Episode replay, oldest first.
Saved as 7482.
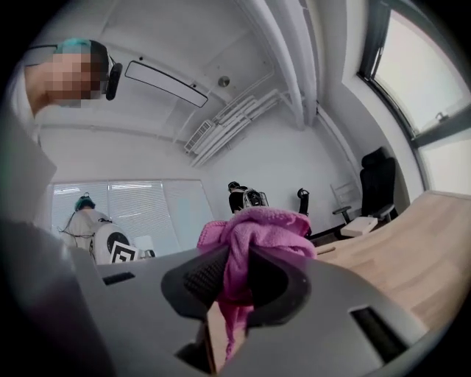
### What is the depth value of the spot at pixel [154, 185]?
~1.98 m

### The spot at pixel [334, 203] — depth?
~1.52 m

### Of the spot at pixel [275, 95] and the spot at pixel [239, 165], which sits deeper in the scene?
the spot at pixel [239, 165]

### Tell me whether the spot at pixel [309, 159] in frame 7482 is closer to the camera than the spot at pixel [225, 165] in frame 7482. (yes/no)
yes

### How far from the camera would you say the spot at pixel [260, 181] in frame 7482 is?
~2.28 m

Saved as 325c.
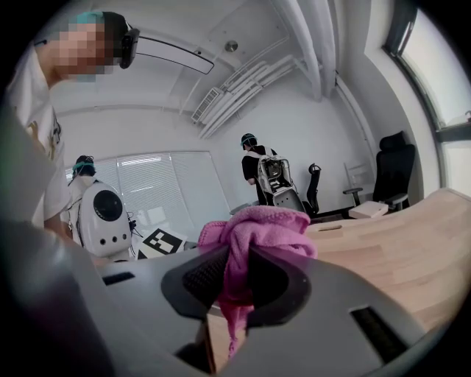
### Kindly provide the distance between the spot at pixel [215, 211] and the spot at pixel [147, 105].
~2.89 m

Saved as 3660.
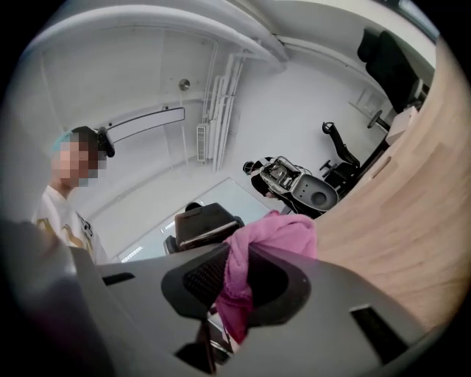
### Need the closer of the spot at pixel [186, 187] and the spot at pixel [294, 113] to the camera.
the spot at pixel [294, 113]

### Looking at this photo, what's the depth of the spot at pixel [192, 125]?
~2.25 m

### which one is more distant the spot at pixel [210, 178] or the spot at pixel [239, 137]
the spot at pixel [210, 178]

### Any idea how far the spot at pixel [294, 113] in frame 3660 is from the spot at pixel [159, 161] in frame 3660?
~2.93 m

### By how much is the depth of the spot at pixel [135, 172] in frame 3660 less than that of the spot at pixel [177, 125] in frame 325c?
0.43 m

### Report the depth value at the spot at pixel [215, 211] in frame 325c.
~2.58 m

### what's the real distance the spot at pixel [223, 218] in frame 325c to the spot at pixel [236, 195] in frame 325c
~0.67 m

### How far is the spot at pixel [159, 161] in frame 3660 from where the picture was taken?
~2.25 m

